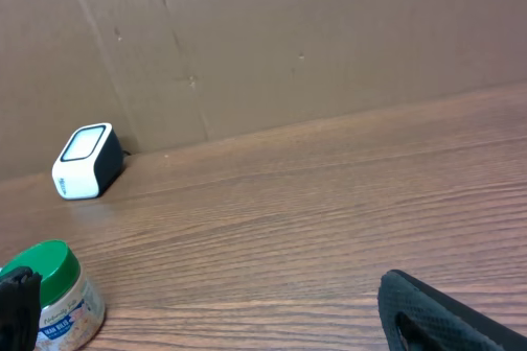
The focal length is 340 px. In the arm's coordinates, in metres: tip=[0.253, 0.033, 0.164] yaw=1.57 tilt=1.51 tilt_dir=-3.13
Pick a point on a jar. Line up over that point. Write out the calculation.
Jar: at (70, 299)
Going straight down, the gripper lands: below the picture
Offset right in the picture ~ -0.165 m
Offset up in the picture ~ 0.132 m
Picture right, in the arm's axes = (cos(yaw), sin(yaw)) = (cos(1.57), sin(1.57)) = (0.001, 1.000)
Picture up, in the arm's axes = (-sin(yaw), cos(yaw)) = (-1.000, 0.001)
Move = offset right * picture right + offset up * picture up = -0.165 * (0.001, 1.000) + 0.132 * (-1.000, 0.001) = (-0.132, -0.165) m
Target = tip + move = (0.253, 0.033) + (-0.132, -0.165) = (0.121, -0.132) m
Length of the move = sqrt((-0.132)**2 + (-0.165)**2) = 0.211 m
Lined up to begin with (within 0.02 m)? 0.211 >= 0.02, so no
